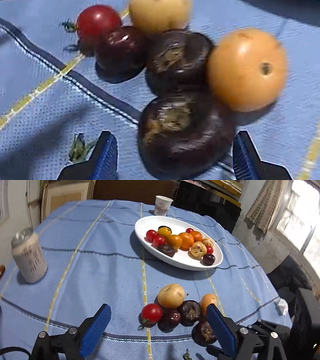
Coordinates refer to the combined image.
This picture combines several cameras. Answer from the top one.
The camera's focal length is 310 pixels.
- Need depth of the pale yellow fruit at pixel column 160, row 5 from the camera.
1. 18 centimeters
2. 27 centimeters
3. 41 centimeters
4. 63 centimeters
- 1.
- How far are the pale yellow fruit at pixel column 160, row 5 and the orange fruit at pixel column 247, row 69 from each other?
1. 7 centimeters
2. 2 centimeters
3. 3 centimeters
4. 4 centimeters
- 1.
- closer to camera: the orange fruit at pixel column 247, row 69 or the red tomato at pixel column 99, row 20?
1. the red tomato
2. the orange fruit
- 2.
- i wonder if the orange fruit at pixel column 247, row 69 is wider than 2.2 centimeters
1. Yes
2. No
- 1.
